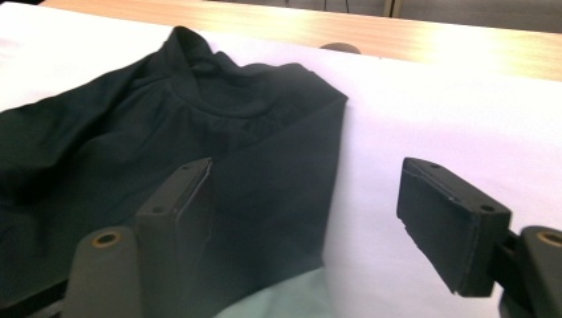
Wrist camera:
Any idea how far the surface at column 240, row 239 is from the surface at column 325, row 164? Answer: Around 7.3 cm, point to point.
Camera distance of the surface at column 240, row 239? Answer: Close to 15.0 cm.
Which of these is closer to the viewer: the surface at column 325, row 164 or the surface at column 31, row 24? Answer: The surface at column 325, row 164.
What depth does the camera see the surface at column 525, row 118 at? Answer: 19.8 cm from the camera.
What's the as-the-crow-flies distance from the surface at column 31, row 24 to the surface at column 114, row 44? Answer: Close to 17.5 cm.
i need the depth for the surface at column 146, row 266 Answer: It's about 5.8 cm away.
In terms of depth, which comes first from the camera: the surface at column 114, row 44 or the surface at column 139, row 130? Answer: Should be the surface at column 139, row 130.
